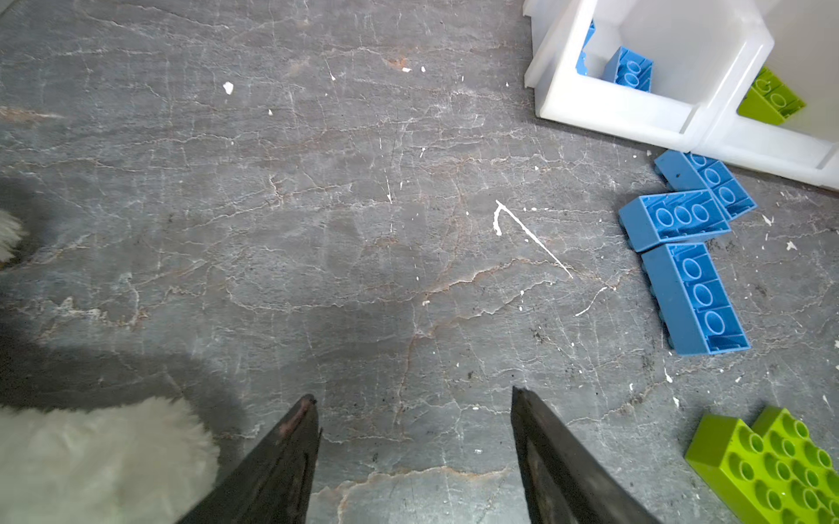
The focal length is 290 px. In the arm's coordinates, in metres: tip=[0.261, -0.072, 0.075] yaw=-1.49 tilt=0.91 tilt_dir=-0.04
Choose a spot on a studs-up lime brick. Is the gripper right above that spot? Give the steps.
Studs-up lime brick: at (761, 464)
Going straight down, the gripper lands at: (396, 408)
Gap right in the picture ≈ 0.190 m
Gap up in the picture ≈ -0.027 m
Picture right, in the arm's axes = (cos(yaw), sin(yaw)) = (cos(-1.49), sin(-1.49)) = (0.081, -0.997)
Picture up, in the arm's axes = (-sin(yaw), cos(yaw)) = (0.997, 0.081)
Move = gap right × picture right + gap up × picture up = 0.190 × (0.081, -0.997) + (-0.027) × (0.997, 0.081) = (-0.012, -0.192) m
New position = tip + move = (0.261, -0.072) + (-0.012, -0.192) = (0.249, -0.264) m
Length of the move = √((-0.012)² + (-0.192)²) = 0.192 m
Lined up (within 0.02 m)? 0.192 ≥ 0.02, so no
